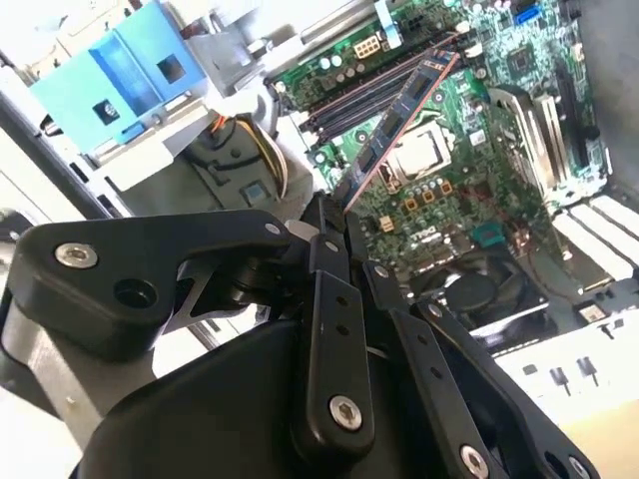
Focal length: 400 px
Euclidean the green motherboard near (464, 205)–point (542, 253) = 3.3 inches
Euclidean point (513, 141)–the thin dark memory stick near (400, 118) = 8.1 inches
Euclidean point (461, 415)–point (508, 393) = 0.9 inches
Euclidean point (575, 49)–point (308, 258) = 13.6 inches
